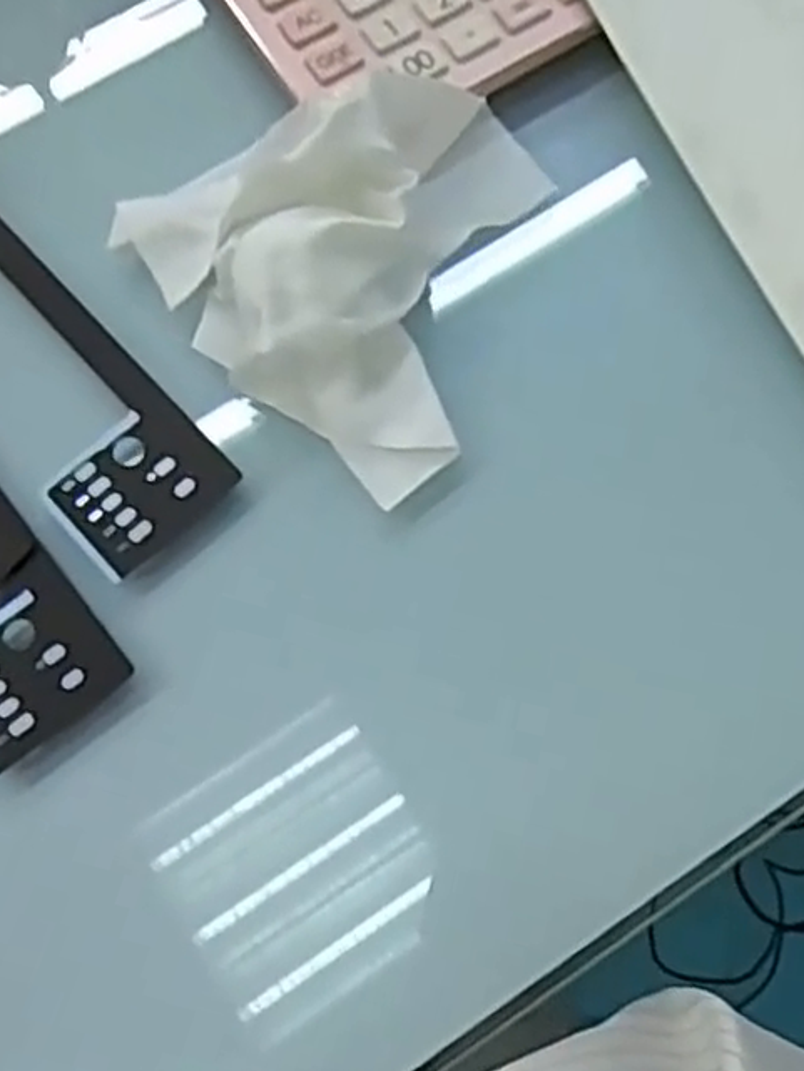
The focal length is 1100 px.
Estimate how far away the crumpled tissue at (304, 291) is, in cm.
30.0
